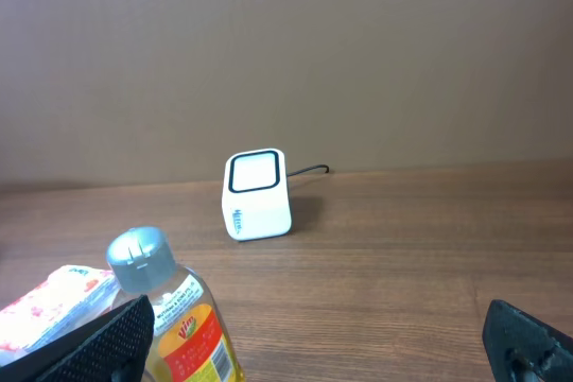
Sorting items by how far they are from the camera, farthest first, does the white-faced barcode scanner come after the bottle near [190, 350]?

No.

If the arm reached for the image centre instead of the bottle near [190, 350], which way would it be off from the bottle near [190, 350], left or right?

Right.

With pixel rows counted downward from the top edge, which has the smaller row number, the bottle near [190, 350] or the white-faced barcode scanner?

The white-faced barcode scanner.

